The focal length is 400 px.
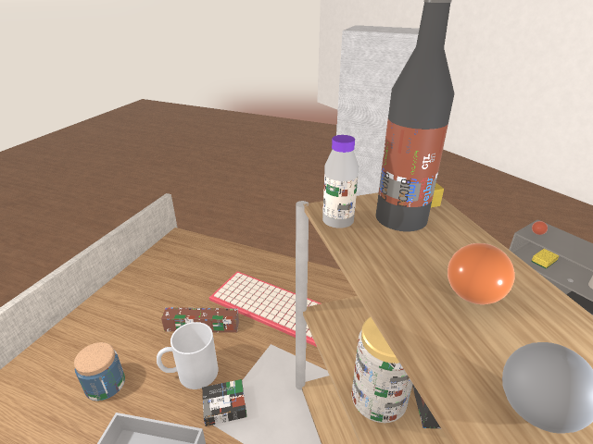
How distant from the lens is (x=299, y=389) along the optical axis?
0.871 metres

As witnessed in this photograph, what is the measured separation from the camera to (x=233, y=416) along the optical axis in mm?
806

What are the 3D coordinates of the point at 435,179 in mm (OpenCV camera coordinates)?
(187, -57, 539)

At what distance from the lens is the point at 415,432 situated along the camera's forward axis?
55.2cm

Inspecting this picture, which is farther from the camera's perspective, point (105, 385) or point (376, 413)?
point (105, 385)

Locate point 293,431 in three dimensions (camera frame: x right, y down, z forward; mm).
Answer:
(-6, 416, 793)

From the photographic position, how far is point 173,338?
2.803 feet

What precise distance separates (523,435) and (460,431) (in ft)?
0.162

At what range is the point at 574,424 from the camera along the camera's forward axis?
0.950 feet

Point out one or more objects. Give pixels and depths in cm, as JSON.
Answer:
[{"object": "bottle", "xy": [340, 183], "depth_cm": 53.7}, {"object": "box", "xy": [223, 402], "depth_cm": 81.4}, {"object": "jar", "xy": [99, 371], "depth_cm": 80.7}, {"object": "ball", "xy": [481, 274], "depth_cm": 40.7}]

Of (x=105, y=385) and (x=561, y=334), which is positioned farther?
(x=105, y=385)

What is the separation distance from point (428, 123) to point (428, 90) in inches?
1.54

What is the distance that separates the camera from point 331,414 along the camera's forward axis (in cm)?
81.4

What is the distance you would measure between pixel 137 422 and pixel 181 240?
67.4cm

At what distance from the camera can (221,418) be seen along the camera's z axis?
2.623 ft

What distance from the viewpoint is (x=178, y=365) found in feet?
2.774

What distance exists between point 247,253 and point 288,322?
34.0 cm

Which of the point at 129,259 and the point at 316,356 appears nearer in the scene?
the point at 316,356
